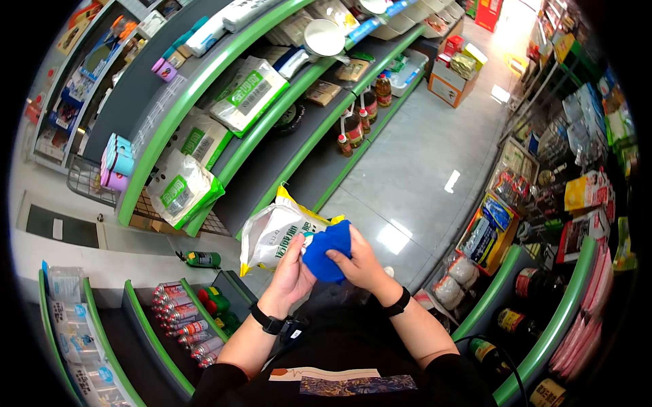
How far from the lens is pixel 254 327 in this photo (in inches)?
12.37

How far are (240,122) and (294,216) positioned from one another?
43.5 cm

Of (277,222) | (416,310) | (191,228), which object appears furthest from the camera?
(277,222)

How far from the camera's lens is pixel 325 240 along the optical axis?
328 millimetres

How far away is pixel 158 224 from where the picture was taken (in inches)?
44.47

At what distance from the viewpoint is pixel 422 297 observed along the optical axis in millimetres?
880

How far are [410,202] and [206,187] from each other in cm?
117.2

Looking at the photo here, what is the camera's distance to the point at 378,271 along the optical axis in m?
0.335

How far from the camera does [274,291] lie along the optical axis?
13.12 inches

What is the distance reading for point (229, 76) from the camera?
1.765 feet

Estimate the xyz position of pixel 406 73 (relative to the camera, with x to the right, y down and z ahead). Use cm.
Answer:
(59.1, -94.7, 121.9)

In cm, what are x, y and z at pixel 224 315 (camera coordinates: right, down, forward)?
(-73.0, 81.1, 123.1)

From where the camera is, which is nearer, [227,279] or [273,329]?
[273,329]

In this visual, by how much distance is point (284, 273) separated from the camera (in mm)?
342

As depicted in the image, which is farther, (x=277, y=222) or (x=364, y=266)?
(x=277, y=222)

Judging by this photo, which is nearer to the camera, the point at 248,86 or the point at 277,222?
the point at 248,86

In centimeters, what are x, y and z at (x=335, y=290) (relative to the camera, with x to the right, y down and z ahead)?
(3.1, 26.5, 60.2)

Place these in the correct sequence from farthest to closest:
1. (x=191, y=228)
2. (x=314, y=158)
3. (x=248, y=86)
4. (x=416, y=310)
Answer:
(x=314, y=158) > (x=191, y=228) > (x=248, y=86) > (x=416, y=310)

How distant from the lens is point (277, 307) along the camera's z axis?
1.080 ft

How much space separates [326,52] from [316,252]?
62.9 cm

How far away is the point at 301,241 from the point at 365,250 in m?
0.114

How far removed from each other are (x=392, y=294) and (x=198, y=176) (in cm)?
56.9

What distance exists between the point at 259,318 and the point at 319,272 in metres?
0.144
